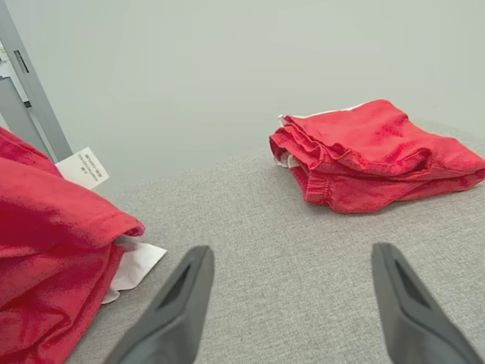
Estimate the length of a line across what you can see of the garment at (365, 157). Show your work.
Actual size ≈ 15.5 cm
Endpoints: (290, 170), (458, 141)
Size in the image = √((458 − 290)² + (170 − 141)²) = 170 px
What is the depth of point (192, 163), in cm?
78.3
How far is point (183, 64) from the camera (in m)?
0.687
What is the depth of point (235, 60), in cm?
70.5
